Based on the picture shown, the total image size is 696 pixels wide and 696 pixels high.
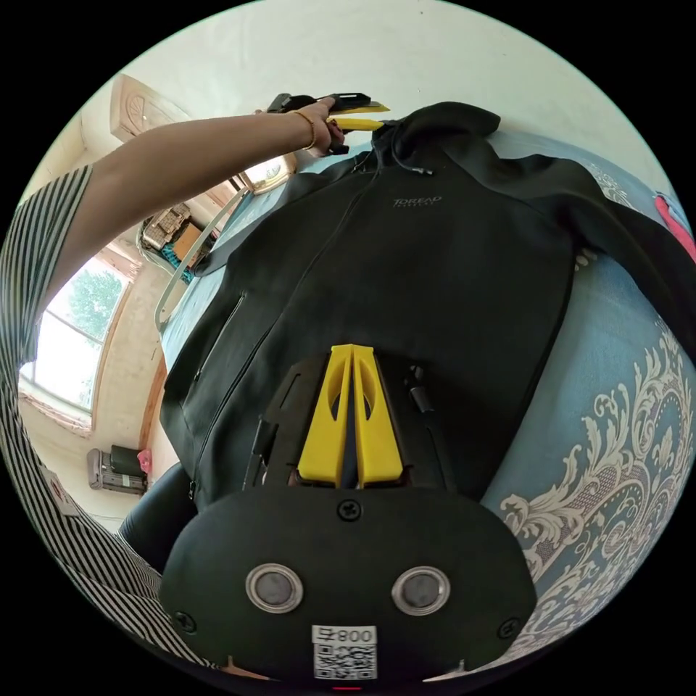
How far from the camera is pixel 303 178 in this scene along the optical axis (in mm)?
366

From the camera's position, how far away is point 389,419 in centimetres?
7.7

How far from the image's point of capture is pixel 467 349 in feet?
0.452

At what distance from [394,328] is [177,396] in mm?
406

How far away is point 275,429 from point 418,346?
4.92 inches

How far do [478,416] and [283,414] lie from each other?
0.403 feet

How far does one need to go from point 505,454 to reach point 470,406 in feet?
0.139

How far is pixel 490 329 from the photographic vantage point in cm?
13.3

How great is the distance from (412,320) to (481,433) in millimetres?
104

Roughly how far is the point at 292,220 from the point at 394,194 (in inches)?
7.21

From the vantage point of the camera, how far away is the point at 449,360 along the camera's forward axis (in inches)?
5.59

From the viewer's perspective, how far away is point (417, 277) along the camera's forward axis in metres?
0.178

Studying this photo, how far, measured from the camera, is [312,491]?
1.88 inches

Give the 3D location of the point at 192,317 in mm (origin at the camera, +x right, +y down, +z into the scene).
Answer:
(-469, -110, 495)

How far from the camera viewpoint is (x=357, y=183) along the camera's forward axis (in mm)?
286

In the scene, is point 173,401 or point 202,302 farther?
point 202,302

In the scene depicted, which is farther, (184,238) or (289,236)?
(184,238)

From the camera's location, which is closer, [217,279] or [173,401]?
[173,401]

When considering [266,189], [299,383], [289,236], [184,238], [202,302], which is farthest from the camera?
[184,238]

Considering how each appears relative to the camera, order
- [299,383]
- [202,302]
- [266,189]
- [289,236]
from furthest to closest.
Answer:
[266,189] → [202,302] → [289,236] → [299,383]

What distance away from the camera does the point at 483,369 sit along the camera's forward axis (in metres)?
0.128

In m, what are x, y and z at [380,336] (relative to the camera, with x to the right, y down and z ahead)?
(0.028, -0.016, 0.177)

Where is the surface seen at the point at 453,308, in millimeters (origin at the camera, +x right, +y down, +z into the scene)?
(86, -38, 153)
